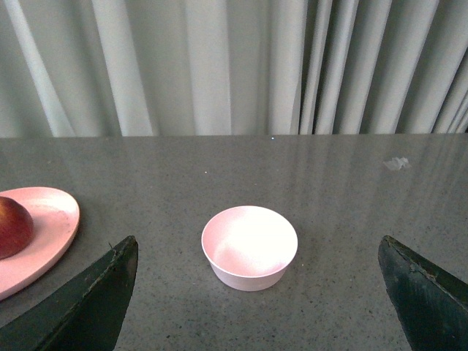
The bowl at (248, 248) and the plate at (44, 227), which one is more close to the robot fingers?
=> The bowl.
